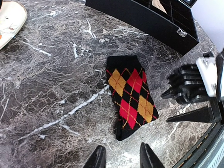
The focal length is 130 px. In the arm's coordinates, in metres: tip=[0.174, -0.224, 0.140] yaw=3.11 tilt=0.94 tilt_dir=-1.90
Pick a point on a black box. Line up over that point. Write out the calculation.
Black box: at (142, 18)
Going straight down, the gripper lands at: (94, 145)
Offset right in the picture ≈ 0.100 m
Offset up in the picture ≈ 0.307 m
Picture right, in the arm's axes = (cos(yaw), sin(yaw)) = (cos(3.11), sin(3.11)) = (-1.000, 0.032)
Picture up, in the arm's axes = (-sin(yaw), cos(yaw)) = (-0.032, -1.000)
Move = offset right × picture right + offset up × picture up = 0.100 × (-1.000, 0.032) + 0.307 × (-0.032, -1.000) = (-0.110, -0.304) m
Goal = tip + move = (0.174, -0.224) + (-0.110, -0.304) = (0.064, -0.528) m
Distance to move = √((-0.110)² + (-0.304)²) = 0.323 m
Lined up before moving (within 0.02 m)? 0.323 ≥ 0.02, so no
